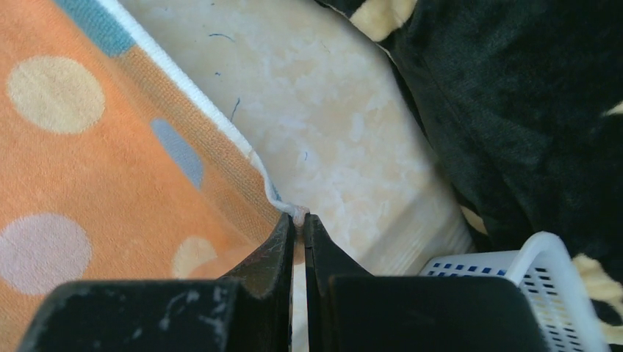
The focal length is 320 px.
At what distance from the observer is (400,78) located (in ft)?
0.997

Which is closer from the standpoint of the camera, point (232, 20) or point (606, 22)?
point (606, 22)

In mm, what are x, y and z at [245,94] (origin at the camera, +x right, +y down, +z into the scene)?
(-49, -62, 235)

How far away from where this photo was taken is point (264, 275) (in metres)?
0.080

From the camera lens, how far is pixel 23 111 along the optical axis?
6.88 inches

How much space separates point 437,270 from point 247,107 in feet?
0.723

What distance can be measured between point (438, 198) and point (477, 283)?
1.047 ft

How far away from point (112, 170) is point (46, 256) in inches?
2.34

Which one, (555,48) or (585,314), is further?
(585,314)

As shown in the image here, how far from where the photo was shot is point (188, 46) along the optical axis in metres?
0.216

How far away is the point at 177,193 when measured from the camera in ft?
0.687

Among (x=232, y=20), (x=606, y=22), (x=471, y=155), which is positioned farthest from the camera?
(x=471, y=155)

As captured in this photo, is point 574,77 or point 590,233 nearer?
point 574,77

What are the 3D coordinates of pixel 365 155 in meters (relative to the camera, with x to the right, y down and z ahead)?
(0.048, -0.021, 0.287)

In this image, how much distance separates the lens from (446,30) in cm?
21.3

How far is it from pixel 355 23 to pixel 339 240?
18.0 centimetres

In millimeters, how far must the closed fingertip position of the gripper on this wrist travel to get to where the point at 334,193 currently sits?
126

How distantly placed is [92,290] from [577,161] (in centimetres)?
27.1

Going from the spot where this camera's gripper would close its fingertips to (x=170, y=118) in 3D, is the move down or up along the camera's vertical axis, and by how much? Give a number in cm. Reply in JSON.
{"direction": "up", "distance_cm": 5.6}

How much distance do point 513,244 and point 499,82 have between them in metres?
0.148

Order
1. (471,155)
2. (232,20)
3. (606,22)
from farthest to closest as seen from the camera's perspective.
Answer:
1. (471,155)
2. (232,20)
3. (606,22)

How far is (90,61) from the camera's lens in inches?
7.41

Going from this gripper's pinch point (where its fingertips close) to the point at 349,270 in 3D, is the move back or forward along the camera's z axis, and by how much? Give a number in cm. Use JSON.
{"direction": "back", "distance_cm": 6.5}

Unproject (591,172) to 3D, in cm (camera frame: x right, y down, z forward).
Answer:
(18.8, -0.4, 21.1)

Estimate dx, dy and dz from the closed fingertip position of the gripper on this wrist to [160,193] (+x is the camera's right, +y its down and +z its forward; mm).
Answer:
(-94, -10, 56)

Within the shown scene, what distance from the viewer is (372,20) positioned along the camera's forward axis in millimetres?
246

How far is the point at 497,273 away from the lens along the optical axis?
0.235 m
